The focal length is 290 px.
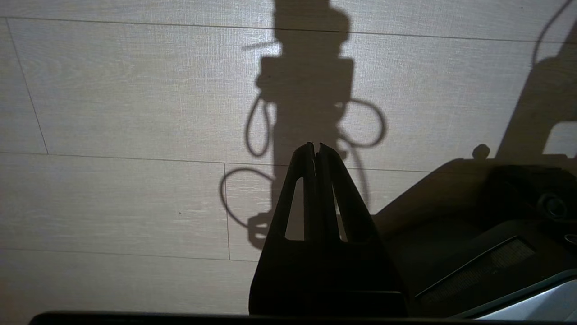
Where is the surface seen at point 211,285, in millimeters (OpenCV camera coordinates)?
(-153, 238, 578)

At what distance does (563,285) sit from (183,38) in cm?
53.3

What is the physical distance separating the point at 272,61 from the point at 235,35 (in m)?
0.061

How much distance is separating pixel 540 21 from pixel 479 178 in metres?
0.229

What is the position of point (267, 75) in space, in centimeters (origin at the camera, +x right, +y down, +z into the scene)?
(-3.0, -12.8, 41.5)

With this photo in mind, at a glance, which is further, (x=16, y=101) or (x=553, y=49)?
(x=16, y=101)

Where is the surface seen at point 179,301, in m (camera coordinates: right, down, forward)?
(-0.224, 0.280, 0.599)

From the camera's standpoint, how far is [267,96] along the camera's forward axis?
0.427 meters

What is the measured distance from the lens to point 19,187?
0.502 metres

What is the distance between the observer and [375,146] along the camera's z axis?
454mm

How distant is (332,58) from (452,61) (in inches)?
6.53

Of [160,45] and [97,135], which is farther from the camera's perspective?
[97,135]

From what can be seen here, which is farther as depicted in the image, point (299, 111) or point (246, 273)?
point (246, 273)

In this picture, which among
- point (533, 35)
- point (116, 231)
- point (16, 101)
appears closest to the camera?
point (533, 35)

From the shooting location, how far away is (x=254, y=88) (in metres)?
0.423

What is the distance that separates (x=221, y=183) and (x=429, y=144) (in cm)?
33.6

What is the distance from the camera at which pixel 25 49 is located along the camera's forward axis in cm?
41.0

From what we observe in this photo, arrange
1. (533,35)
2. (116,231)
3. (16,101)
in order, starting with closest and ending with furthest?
(533,35)
(16,101)
(116,231)

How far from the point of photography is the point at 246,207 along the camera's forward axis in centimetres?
50.2

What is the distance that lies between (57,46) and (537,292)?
66.6 centimetres

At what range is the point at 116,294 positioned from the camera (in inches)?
23.52

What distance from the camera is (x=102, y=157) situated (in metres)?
0.472

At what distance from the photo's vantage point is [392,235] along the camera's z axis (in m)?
0.513
